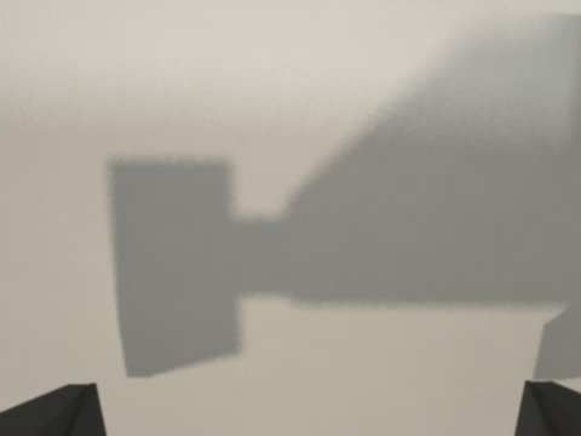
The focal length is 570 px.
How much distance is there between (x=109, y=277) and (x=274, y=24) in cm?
6.9

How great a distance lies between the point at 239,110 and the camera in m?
0.117

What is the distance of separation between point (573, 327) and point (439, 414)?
0.134 ft

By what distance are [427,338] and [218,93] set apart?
0.251 feet

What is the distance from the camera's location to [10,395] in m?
0.151

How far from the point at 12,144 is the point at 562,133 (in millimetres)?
115

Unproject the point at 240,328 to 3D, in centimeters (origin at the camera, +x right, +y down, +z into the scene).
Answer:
(-1.2, 2.7, 13.9)

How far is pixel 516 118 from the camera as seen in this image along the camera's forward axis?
0.378ft

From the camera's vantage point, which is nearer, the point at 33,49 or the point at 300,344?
the point at 33,49

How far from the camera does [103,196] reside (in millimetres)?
127

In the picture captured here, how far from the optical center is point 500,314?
0.441ft

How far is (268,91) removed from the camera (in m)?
0.115

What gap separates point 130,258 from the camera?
0.435ft

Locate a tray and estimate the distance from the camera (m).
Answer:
(318, 211), 0.126 m

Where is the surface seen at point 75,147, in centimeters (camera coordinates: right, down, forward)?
(-4.5, -1.5, 12.2)

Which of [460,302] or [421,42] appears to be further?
[460,302]

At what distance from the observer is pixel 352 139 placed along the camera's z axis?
0.389 ft
